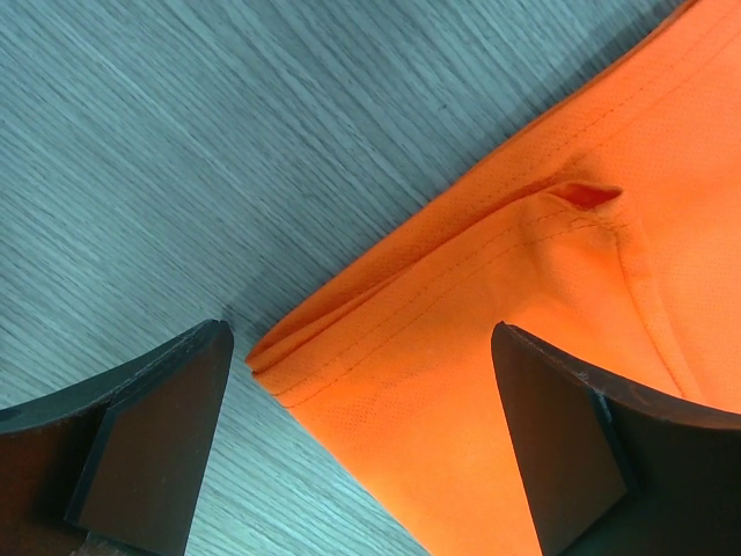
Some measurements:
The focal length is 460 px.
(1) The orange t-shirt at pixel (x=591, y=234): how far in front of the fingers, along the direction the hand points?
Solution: Depth-wise, along the approach, the orange t-shirt lies in front of the fingers by 2.6 centimetres.
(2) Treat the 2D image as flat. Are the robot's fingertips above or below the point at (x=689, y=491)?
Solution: In the 2D image, the robot's fingertips are above the point at (x=689, y=491).
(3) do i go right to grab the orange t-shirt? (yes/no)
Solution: Yes
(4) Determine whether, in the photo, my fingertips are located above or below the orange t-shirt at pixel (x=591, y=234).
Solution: The fingertips appear below the orange t-shirt at pixel (x=591, y=234) in the photo.
